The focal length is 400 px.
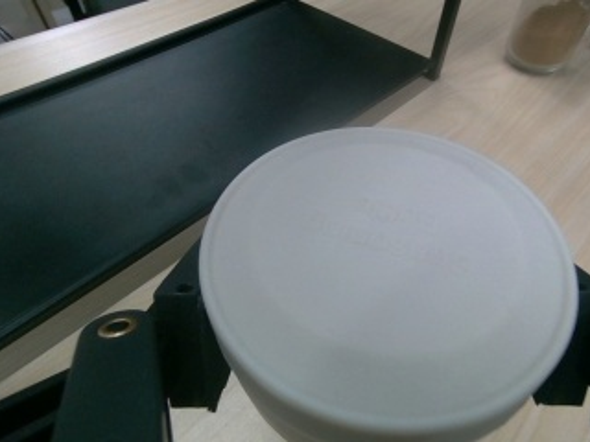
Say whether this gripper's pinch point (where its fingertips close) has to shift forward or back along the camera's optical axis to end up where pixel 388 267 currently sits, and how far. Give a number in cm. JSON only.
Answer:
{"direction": "back", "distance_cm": 3.9}

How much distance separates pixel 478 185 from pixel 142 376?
0.074 meters

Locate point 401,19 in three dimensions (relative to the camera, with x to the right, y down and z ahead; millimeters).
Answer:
(114, -217, 419)

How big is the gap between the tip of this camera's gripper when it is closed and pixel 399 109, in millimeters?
238

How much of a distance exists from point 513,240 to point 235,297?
5.3 centimetres

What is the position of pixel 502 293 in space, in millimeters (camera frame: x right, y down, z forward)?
(36, 13, 67)

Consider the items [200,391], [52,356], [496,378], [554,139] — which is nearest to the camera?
[496,378]

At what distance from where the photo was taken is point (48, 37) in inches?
15.59

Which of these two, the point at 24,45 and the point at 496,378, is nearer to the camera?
the point at 496,378

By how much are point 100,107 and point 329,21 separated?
0.229 m

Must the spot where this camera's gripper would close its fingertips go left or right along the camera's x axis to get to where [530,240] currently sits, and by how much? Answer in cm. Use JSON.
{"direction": "right", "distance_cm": 2.7}

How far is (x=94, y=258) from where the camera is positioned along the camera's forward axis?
0.222 m

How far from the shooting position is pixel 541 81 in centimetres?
34.4

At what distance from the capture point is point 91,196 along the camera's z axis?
25.0 centimetres

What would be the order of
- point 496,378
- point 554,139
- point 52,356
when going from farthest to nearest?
point 554,139
point 52,356
point 496,378

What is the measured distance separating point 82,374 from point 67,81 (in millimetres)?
324

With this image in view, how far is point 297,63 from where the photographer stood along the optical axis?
1.123 feet

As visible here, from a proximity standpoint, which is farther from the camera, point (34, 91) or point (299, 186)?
point (34, 91)

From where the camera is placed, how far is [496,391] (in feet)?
0.186

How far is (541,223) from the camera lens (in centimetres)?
7.6

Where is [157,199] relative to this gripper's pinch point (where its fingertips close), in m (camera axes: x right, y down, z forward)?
(-0.101, -0.019, 0.136)

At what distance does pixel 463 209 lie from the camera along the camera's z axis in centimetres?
8.0

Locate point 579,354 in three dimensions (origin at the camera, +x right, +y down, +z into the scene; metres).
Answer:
(0.056, 0.026, 0.074)

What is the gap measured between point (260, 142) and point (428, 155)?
0.199 m

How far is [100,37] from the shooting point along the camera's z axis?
0.396 metres

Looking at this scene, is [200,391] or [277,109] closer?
[200,391]

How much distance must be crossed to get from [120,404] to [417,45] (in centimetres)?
40.9
